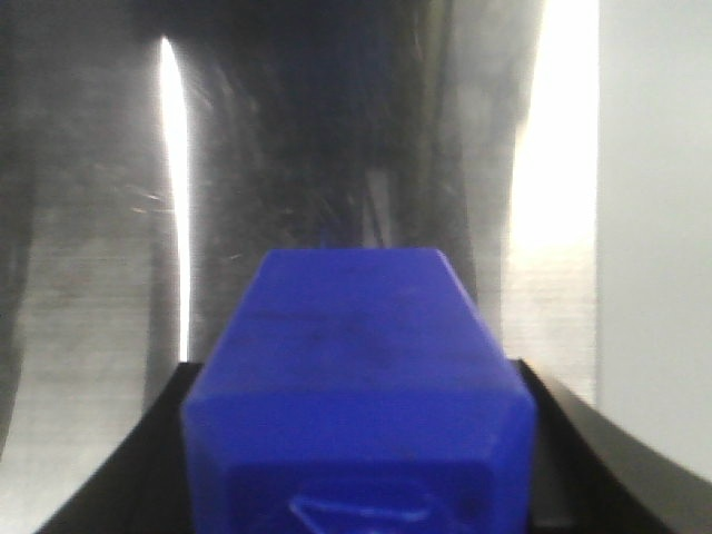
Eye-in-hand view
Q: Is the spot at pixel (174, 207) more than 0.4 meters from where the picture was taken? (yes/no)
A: no
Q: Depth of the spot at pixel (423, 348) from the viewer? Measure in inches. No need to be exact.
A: 3 inches
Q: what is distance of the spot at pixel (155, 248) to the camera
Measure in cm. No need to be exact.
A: 22 centimeters
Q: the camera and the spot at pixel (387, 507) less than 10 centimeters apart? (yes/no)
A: yes
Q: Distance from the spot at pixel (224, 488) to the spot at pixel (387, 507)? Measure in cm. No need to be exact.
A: 2 centimeters
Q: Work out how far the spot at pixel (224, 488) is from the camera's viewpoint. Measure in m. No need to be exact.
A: 0.06 meters
